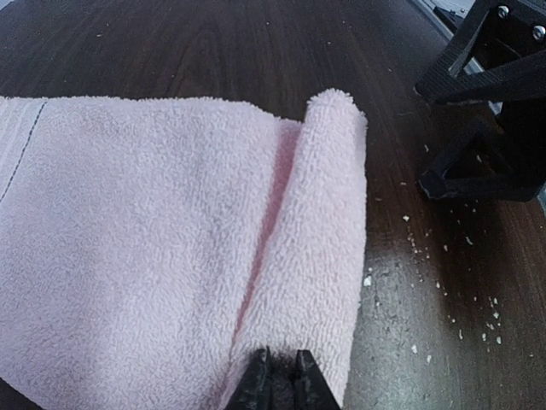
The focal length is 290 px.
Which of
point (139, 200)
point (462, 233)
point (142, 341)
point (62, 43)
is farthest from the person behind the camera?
point (62, 43)

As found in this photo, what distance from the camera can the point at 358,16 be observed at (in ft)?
0.838

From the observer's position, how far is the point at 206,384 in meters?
0.083

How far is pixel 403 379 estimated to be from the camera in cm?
10.4

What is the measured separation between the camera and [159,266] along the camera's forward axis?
0.317 feet

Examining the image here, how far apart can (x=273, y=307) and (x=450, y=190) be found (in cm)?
11.7

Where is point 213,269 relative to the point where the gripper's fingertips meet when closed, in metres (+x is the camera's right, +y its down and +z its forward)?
(-0.025, -0.033, 0.005)

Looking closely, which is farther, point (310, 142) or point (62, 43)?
point (62, 43)

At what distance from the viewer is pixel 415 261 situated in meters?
0.131

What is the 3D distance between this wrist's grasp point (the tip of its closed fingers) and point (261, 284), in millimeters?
30

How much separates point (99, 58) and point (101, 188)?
0.486 ft

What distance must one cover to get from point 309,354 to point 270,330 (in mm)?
15

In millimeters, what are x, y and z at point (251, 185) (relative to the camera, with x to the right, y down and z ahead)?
(-12, -11, 112)

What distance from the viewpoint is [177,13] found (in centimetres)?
21.5

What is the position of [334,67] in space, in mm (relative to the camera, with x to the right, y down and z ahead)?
(41, -111, 196)

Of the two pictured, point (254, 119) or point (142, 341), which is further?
point (254, 119)

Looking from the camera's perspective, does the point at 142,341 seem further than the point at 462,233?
No

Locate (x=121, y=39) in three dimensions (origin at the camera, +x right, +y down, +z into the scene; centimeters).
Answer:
(-13.6, -14.8, 18.9)

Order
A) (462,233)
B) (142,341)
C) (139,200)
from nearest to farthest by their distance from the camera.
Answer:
1. (142,341)
2. (139,200)
3. (462,233)

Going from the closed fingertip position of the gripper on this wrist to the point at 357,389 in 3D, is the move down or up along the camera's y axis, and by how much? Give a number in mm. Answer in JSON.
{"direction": "down", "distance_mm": 20}

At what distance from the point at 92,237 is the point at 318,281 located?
88 millimetres

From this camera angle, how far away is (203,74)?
0.173 m

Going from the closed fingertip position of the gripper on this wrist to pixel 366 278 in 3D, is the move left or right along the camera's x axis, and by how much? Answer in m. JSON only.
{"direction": "right", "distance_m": 0.038}

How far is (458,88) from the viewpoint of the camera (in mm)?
90

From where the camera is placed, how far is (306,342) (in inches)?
3.48

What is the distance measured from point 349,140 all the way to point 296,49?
0.413ft

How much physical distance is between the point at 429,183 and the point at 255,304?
12.0 cm
